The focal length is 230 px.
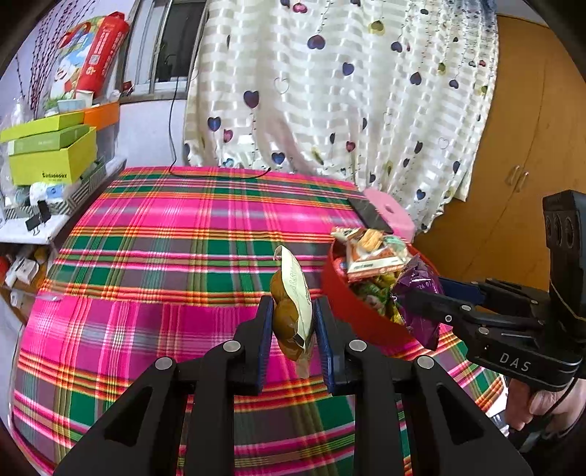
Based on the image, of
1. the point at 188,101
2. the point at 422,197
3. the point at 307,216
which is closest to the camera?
the point at 307,216

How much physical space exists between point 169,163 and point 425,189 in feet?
3.502

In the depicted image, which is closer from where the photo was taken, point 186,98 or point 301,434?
point 301,434

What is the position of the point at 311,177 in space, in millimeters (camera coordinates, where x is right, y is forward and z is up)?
(66, 714, 225)

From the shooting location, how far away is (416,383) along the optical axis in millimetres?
57

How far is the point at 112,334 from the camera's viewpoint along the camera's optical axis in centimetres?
19.0

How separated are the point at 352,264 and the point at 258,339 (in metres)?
0.228

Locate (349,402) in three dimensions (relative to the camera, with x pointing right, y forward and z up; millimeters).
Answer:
(66, 203, -177)

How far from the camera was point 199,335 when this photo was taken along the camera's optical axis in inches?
9.13

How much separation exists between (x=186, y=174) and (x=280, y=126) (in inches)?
12.62

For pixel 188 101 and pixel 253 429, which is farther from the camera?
pixel 188 101

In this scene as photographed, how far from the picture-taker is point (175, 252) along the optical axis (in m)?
0.323

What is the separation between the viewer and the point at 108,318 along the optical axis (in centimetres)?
20.2

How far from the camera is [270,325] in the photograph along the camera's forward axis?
0.324 ft

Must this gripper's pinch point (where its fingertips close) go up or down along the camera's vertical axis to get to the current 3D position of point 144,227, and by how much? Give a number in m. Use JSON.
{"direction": "up", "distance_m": 0.067}

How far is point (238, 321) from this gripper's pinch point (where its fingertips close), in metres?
0.157

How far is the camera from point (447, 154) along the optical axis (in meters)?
0.750

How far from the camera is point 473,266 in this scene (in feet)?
2.645

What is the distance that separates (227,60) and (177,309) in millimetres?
680

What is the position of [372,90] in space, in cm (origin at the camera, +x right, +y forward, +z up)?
(30.1, 64.9, 57.5)

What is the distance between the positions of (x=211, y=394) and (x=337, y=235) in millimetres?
311

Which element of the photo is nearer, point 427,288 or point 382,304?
point 427,288

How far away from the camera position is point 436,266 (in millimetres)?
1017

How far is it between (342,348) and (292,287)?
0.042 meters

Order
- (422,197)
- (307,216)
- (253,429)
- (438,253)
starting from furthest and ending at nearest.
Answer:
1. (438,253)
2. (422,197)
3. (307,216)
4. (253,429)

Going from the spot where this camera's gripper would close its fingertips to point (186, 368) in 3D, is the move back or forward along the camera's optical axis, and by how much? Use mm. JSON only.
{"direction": "back", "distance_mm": 63}

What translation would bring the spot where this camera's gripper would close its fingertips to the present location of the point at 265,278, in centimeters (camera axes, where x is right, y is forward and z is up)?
(-3.8, 19.9, -1.3)
